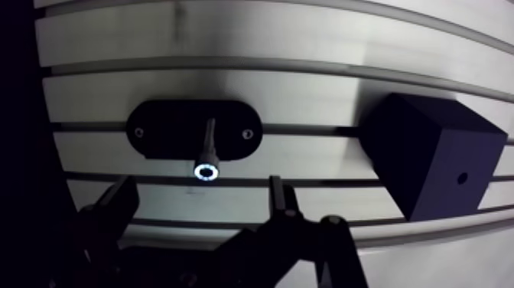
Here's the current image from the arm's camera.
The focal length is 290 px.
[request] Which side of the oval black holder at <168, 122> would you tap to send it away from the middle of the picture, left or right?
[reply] right
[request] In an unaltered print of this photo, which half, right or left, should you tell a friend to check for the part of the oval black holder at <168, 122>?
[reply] left
